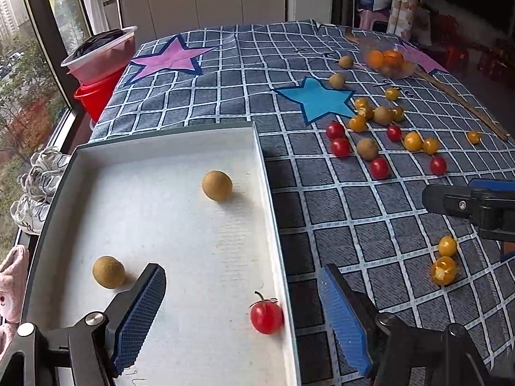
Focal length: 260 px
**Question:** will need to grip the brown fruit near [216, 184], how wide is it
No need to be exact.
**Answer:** 28 mm.

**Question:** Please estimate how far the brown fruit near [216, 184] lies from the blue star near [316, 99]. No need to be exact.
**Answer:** 216 mm.

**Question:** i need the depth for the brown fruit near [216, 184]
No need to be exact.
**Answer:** 219 mm.

